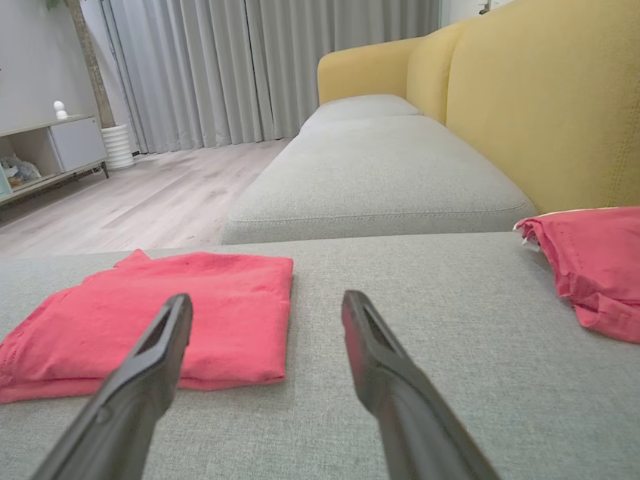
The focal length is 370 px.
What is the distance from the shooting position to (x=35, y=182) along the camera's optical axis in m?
2.194

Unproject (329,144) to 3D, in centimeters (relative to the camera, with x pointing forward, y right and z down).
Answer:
(108.3, 2.4, -26.6)

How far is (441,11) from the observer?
316.8 cm

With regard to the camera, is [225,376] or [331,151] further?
[331,151]

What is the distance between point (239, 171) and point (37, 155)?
1.406 meters

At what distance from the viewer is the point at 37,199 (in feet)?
8.013

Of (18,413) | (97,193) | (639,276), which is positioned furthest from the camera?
(97,193)

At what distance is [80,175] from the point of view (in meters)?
2.997

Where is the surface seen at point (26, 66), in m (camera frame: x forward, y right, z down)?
(2.498, -2.128, -1.285)

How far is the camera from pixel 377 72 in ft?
8.818

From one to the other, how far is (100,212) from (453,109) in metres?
1.813

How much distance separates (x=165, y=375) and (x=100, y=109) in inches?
144.57

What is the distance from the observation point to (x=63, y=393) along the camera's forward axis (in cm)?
22.3

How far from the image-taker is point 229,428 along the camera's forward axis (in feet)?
0.658

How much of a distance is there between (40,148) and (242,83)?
1.881 meters

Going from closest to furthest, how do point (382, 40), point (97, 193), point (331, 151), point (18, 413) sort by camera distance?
point (18, 413), point (331, 151), point (97, 193), point (382, 40)

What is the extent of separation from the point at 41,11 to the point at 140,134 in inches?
51.62

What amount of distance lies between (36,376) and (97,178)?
319.2 cm

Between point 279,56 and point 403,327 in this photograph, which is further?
point 279,56

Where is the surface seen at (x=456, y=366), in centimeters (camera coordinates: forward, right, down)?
(24.1, 8.4, 8.0)

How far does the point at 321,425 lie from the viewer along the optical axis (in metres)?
0.202

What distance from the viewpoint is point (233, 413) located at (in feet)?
0.690

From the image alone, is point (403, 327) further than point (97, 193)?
No
